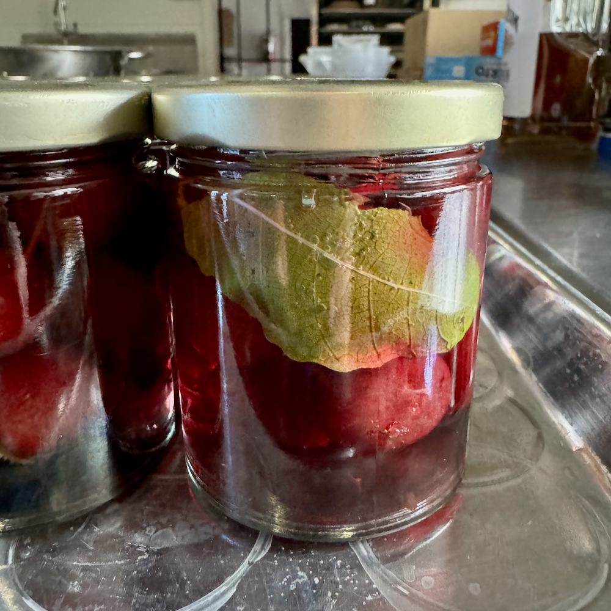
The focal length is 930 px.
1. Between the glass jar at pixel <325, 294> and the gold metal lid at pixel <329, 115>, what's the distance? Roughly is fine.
0.04 m
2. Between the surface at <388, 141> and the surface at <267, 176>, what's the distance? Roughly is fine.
0.03 m
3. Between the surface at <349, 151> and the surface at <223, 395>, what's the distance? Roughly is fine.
0.07 m
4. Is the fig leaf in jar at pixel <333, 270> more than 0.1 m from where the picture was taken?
Yes
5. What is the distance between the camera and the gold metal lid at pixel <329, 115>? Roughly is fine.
0.18 m
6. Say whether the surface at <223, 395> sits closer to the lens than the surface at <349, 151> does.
No
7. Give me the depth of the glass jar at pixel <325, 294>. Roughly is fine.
0.19 m
